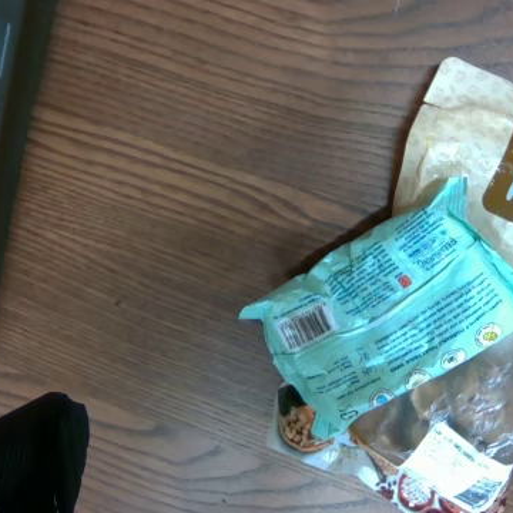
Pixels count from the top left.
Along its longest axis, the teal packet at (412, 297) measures 11.5 centimetres.
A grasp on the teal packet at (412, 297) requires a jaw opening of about 7.3 centimetres.
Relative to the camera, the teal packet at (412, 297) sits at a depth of 21.4 centimetres.
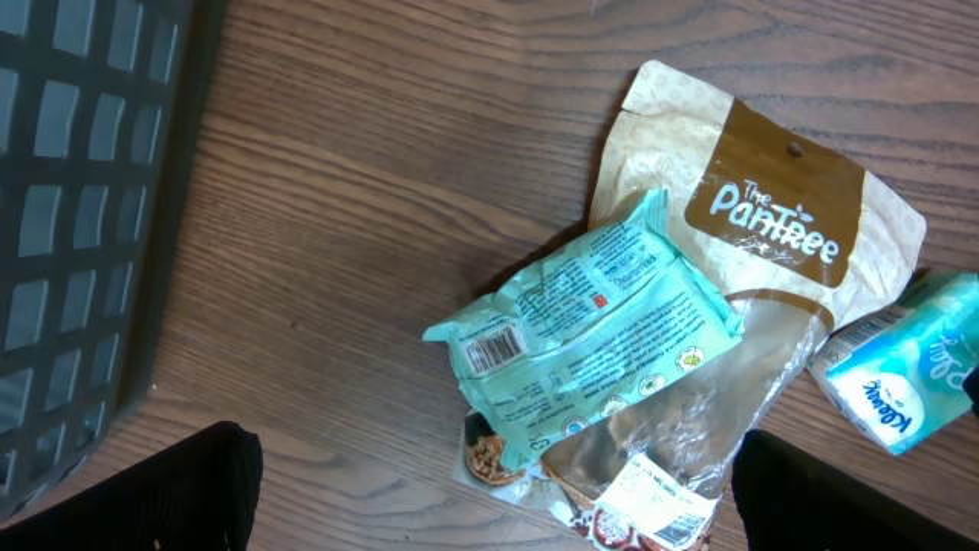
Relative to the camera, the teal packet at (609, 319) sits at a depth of 21.4 centimetres.
